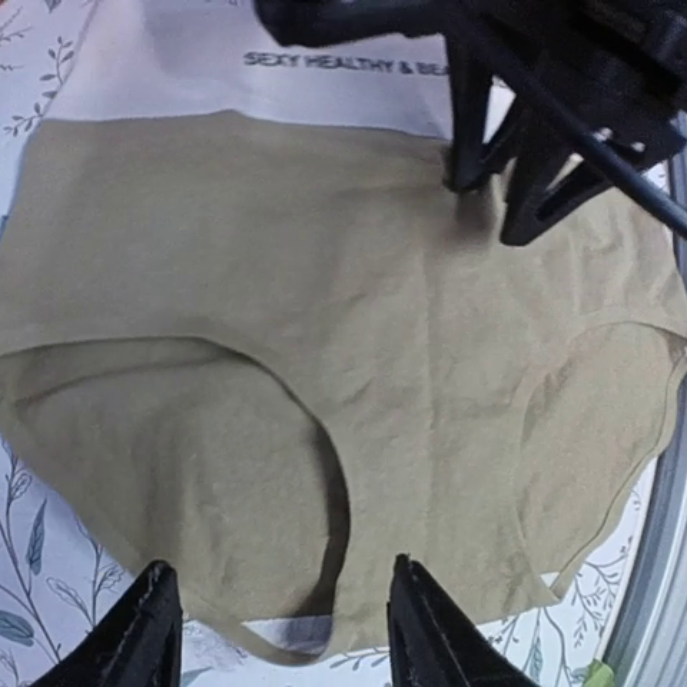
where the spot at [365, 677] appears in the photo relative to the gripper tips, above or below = below
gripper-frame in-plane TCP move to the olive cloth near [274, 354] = left 0.4 cm; up 0.8 cm
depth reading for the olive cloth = 17.1 cm
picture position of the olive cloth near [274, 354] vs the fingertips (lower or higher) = higher
